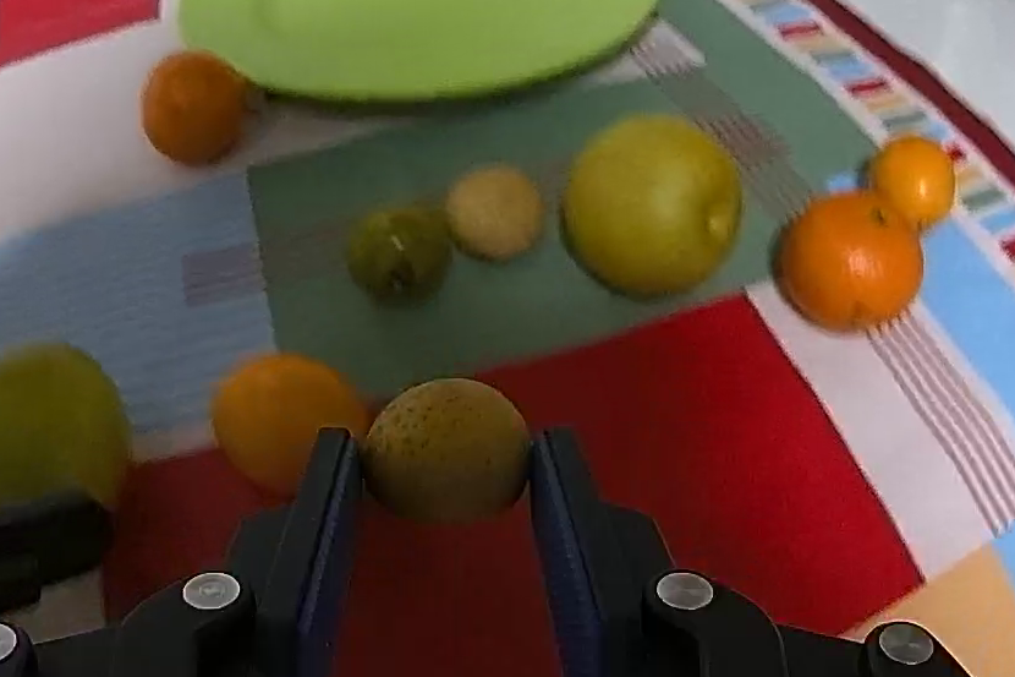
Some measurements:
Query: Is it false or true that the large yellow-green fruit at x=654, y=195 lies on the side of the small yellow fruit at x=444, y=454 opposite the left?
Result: True.
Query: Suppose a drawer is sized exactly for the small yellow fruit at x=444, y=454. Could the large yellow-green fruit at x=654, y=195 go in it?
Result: No.
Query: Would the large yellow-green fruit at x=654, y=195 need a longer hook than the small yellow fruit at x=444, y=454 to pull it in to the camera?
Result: Yes.
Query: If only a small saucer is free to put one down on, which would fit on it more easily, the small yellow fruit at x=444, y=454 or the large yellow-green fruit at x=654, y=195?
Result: The small yellow fruit.
